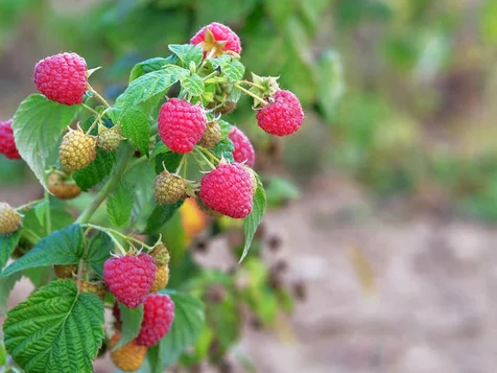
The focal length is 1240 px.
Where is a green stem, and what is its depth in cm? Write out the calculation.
Location: (107, 187)
Edge pixels: (81, 223), (133, 148)
Size in pixels = sqrt((133 - 81)^2 + (223 - 148)^2) = 91 px
True size ≈ 3.5 cm
Depth = focal length * true size / size in pixels = 1240 * 3.5 / 91 = 47.7 cm
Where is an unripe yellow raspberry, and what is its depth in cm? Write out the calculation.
Location: (77, 150)
Edge pixels: (66, 168), (88, 134)
Size in pixels = sqrt((88 - 66)^2 + (168 - 134)^2) = 40 px
True size ≈ 1.5 cm
Depth = focal length * true size / size in pixels = 1240 * 1.5 / 40 = 46.5 cm
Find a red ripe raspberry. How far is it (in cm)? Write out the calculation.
Location: (229, 190)
Edge pixels: (209, 172), (251, 211)
Size in pixels = sqrt((251 - 209)^2 + (211 - 172)^2) = 57 px
True size ≈ 2.0 cm
Depth = focal length * true size / size in pixels = 1240 * 2.0 / 57 = 43.5 cm
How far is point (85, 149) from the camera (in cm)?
45.0
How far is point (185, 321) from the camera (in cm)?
57.5
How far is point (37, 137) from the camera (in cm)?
47.9
